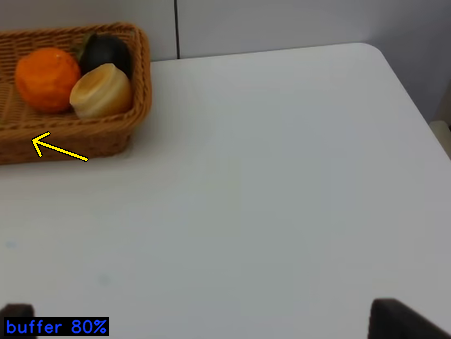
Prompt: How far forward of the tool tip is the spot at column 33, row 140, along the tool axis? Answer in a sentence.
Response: Measured along the approach axis, the fingertips are short of the spot at column 33, row 140 by 37.0 cm.

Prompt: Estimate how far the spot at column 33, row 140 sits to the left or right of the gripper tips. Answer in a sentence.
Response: Compared with the fingertips, the spot at column 33, row 140 sits off to the side by 15.3 cm left.

